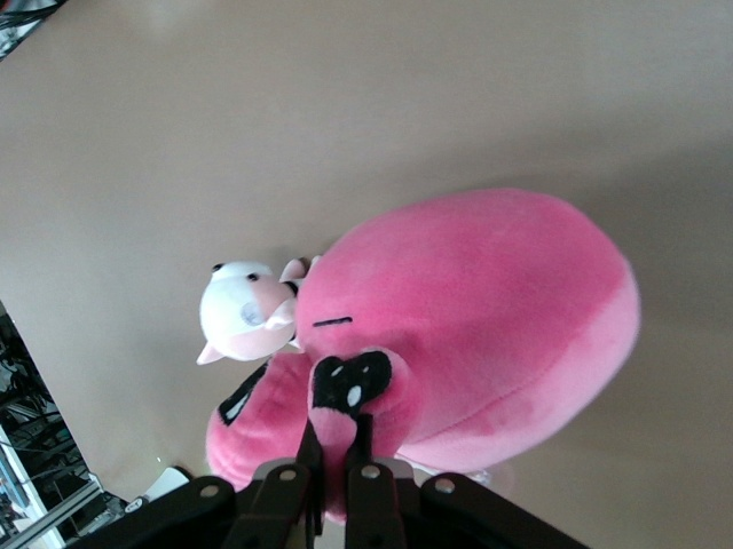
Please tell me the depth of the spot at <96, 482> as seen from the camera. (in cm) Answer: 154.0
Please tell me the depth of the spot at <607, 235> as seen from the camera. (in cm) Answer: 38.9
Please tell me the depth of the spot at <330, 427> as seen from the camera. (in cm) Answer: 13.7
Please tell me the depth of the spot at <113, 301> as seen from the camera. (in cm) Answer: 94.7
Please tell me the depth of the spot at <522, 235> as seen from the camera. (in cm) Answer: 21.3
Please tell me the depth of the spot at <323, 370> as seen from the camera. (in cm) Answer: 15.2
